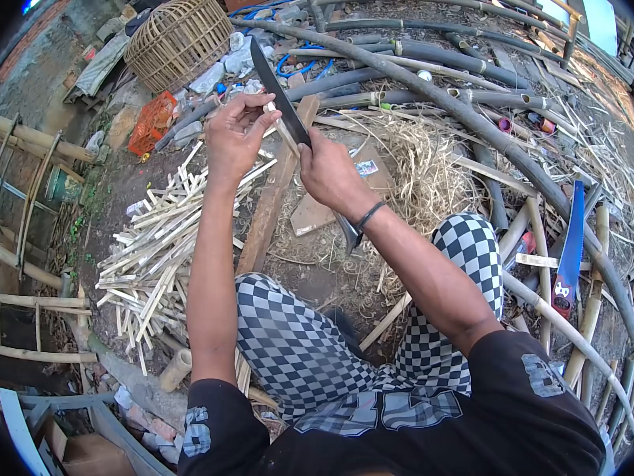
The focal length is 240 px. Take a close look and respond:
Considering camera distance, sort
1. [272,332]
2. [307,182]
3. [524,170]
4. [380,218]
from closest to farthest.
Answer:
1. [380,218]
2. [307,182]
3. [272,332]
4. [524,170]

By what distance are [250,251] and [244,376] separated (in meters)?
0.417

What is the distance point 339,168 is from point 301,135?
0.313 feet

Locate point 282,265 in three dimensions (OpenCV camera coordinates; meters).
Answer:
(-0.113, 0.089, 0.781)

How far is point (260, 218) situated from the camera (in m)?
0.791

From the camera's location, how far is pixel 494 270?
30.3 centimetres

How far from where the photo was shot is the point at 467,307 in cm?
25.5

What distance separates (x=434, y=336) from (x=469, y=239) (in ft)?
0.566

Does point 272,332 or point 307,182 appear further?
point 272,332

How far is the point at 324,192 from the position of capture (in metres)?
0.300

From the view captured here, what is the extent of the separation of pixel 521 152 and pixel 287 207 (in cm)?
82.2

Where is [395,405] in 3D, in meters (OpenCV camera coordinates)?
(0.096, 0.210, 0.240)

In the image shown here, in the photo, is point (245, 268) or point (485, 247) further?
point (245, 268)

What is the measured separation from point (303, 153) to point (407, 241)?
0.189m

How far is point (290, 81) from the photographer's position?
103.4 cm

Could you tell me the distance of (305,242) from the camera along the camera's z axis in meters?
0.780

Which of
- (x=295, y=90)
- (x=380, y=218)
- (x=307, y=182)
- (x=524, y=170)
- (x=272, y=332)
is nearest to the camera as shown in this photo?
(x=380, y=218)

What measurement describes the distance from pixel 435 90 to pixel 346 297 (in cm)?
78.5

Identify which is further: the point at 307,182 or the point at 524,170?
the point at 524,170

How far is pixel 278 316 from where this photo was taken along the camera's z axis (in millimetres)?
375

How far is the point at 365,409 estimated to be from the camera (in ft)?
0.935

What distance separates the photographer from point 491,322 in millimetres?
250

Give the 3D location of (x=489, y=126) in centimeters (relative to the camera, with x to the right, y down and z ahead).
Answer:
(56.4, -36.8, 59.1)
